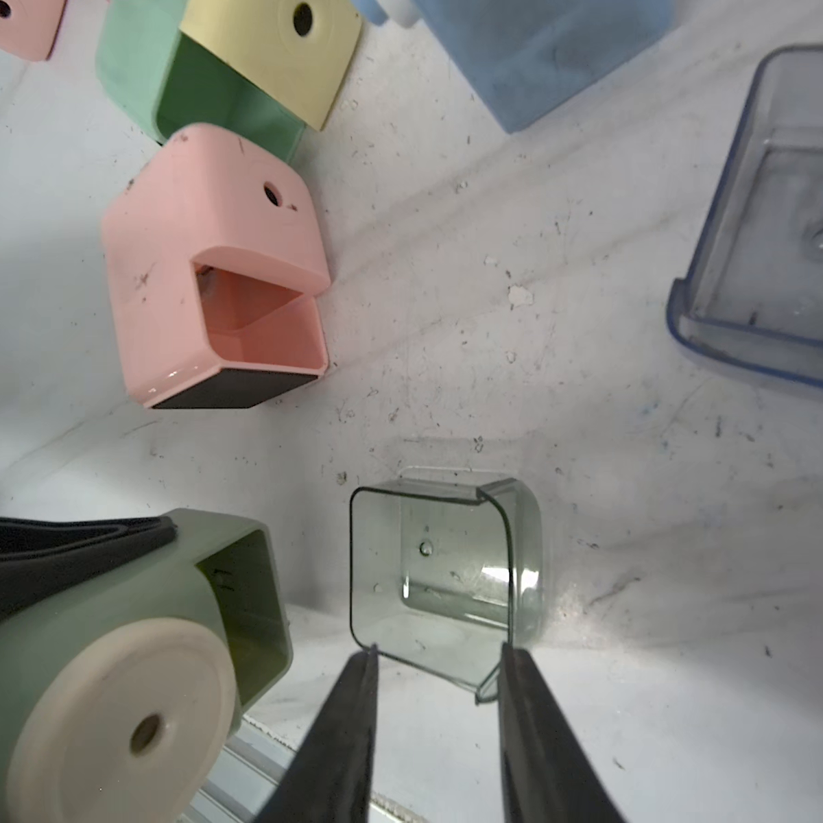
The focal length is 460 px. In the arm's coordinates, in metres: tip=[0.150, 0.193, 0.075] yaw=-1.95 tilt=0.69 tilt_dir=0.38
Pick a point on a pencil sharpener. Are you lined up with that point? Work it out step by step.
Pencil sharpener: at (85, 676)
Spot straight below the gripper: (536, 582)
Error right in the picture ≈ -0.072 m
Error up in the picture ≈ -0.005 m
Picture right, in the arm's axes = (cos(yaw), sin(yaw)) = (cos(-1.95), sin(-1.95)) = (-0.370, -0.929)
Picture up, in the arm's axes = (-sin(yaw), cos(yaw)) = (0.929, -0.370)
Move = error right × picture right + error up × picture up = -0.072 × (-0.370, -0.929) + (-0.005) × (0.929, -0.370) = (0.022, 0.069) m
Goal = tip + move = (0.150, 0.193) + (0.022, 0.069) = (0.172, 0.262) m
Length of the move = √(0.022² + 0.069²) = 0.072 m
Lined up (within 0.02 m)? 0.072 ≥ 0.02, so no
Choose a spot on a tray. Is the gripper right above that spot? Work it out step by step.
Tray: at (441, 578)
Spot straight below the gripper: (536, 582)
Error right in the picture ≈ -0.035 m
Error up in the picture ≈ -0.004 m
Picture right, in the arm's axes = (cos(yaw), sin(yaw)) = (cos(-1.95), sin(-1.95)) = (-0.370, -0.929)
Picture up, in the arm's axes = (-sin(yaw), cos(yaw)) = (0.929, -0.370)
Move = error right × picture right + error up × picture up = -0.035 × (-0.370, -0.929) + (-0.004) × (0.929, -0.370) = (0.009, 0.034) m
Goal = tip + move = (0.150, 0.193) + (0.009, 0.034) = (0.159, 0.227) m
Length of the move = √(0.009² + 0.034²) = 0.035 m
Lined up (within 0.02 m)? 0.035 ≥ 0.02, so no
